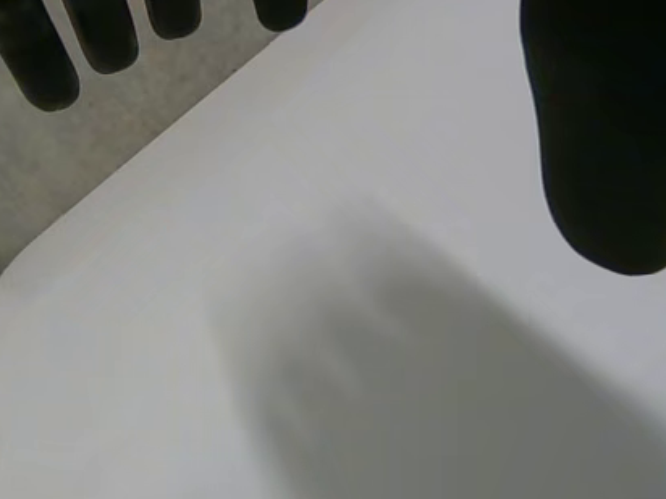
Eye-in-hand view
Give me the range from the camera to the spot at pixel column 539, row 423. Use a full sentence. Relative to the camera, the spot at pixel column 539, row 423 sits at a depth of 18.3 cm.
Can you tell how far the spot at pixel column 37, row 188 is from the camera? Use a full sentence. The estimated depth of the spot at pixel column 37, row 188 from the camera is 62.5 cm.
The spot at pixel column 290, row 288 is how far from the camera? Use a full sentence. Along the camera's viewing axis, the spot at pixel column 290, row 288 is 29.5 cm out.
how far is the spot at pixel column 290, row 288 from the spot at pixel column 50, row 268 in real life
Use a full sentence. The real-world distance between the spot at pixel column 50, row 268 and the spot at pixel column 290, row 288 is approximately 33.0 cm.
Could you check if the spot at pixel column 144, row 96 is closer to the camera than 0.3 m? no
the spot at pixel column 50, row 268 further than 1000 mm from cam no
